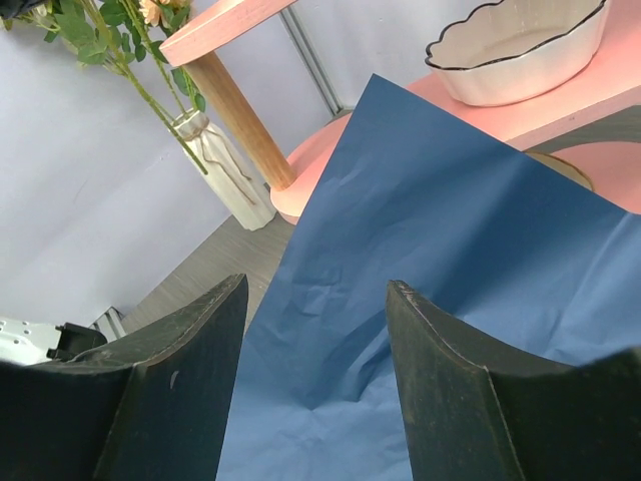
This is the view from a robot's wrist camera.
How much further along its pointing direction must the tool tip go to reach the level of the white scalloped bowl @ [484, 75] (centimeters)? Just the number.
20.8
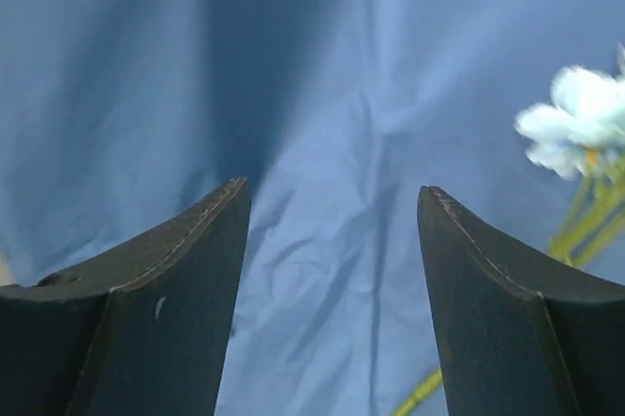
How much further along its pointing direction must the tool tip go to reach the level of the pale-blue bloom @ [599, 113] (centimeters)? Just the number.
8.1
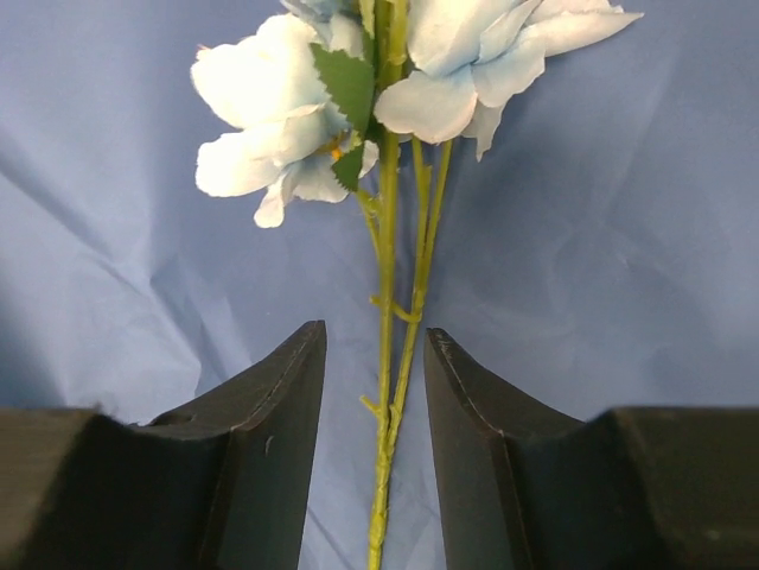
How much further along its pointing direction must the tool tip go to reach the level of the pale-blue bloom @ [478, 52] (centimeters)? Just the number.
4.0
